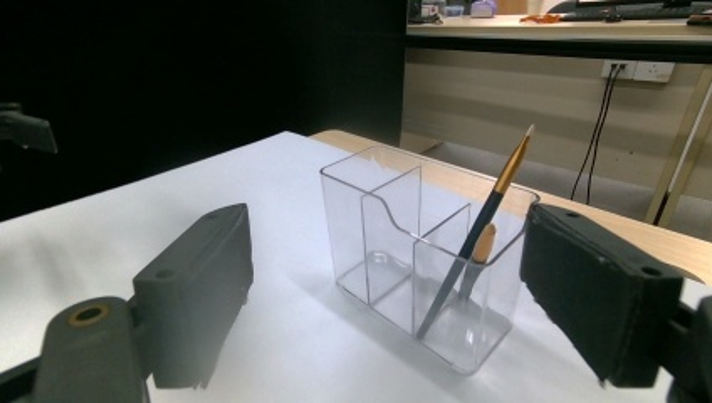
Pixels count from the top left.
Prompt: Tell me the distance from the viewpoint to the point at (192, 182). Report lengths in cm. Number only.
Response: 48.1

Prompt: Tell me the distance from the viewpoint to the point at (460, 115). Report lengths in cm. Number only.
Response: 160.0

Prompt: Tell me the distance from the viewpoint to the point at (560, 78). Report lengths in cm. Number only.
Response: 126.3

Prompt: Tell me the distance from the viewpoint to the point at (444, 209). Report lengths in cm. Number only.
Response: 25.5

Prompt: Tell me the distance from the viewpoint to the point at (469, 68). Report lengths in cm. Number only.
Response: 148.8

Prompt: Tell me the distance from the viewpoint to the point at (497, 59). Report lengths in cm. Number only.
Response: 139.2

